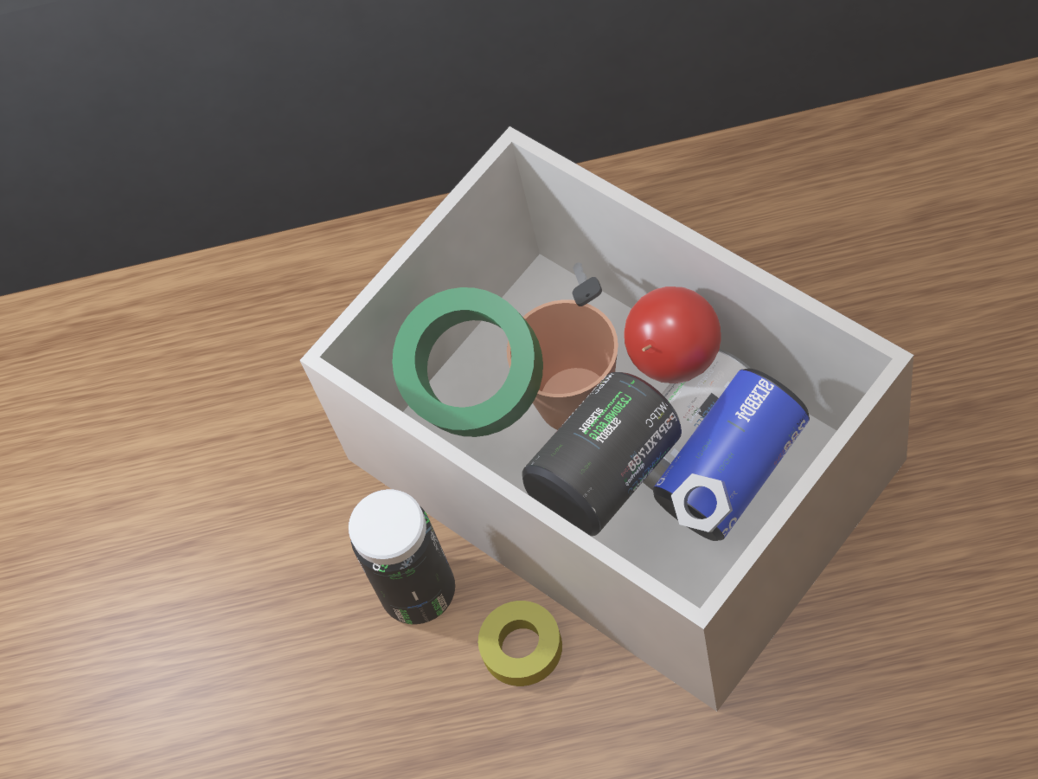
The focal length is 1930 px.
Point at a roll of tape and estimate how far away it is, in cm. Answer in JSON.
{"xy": [432, 326], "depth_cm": 150.9}
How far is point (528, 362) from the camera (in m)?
1.483
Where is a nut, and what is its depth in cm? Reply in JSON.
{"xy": [682, 503], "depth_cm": 141.9}
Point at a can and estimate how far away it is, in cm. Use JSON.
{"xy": [603, 452], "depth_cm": 142.5}
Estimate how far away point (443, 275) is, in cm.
157.2
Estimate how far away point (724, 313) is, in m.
1.539
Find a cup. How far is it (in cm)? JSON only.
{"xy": [570, 356], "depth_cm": 161.8}
